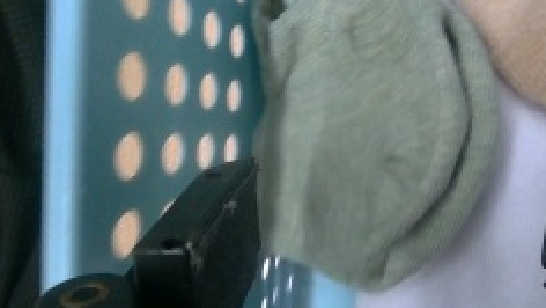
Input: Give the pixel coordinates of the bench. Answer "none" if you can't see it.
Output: none
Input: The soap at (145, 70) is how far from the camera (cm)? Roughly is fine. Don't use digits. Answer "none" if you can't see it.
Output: none
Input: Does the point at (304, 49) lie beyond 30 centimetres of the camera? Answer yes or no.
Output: No.
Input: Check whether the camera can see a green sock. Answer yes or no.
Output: Yes.
